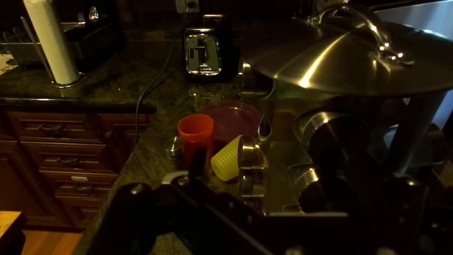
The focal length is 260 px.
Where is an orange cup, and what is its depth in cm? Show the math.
Position in the image: (195, 125)
Endpoints: (183, 140), (212, 134)
Size in the image = √((212 − 183)² + (140 − 134)²) = 30 px
Real size ≈ 6.1 cm
Depth = focal length × real size / size in the image = 260 × 6.1 / 30 = 52.9 cm
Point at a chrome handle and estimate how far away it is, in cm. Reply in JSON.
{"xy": [357, 11], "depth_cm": 21.1}
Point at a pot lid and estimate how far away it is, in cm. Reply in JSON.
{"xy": [348, 56], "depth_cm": 18.9}
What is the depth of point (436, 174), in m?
0.470
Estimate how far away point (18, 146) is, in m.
1.063
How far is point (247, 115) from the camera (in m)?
0.727
